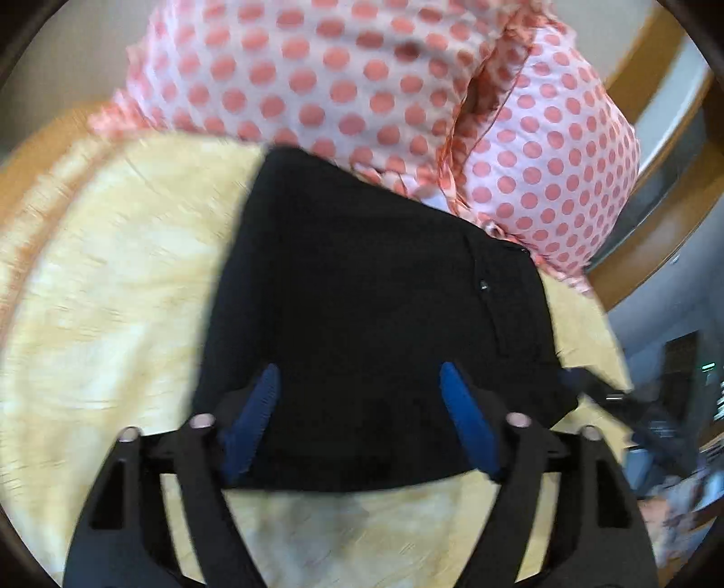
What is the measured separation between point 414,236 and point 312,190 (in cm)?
8.8

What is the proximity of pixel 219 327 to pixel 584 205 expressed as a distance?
1.656ft

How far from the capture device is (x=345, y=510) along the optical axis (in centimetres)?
11.1

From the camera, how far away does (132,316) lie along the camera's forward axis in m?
0.119

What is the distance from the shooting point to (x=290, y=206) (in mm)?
171

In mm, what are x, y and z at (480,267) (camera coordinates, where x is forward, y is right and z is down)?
(237, 109, -25)

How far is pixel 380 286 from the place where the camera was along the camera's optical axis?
0.178m

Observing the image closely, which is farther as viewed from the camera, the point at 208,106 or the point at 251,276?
the point at 208,106

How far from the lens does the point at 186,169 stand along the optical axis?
202 millimetres

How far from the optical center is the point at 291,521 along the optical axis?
0.320ft

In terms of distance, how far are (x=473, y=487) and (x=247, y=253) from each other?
0.664 ft

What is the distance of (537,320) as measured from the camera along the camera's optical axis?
23.2cm

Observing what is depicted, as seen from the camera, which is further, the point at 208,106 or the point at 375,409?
the point at 208,106

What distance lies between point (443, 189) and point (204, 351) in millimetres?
316

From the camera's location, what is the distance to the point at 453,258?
0.227 m

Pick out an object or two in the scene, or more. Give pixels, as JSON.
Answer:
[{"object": "pale yellow bedspread", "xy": [113, 272]}]

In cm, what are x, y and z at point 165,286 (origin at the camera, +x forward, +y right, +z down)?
(13.9, -11.9, -0.5)

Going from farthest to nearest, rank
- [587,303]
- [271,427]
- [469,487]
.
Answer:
[587,303]
[469,487]
[271,427]
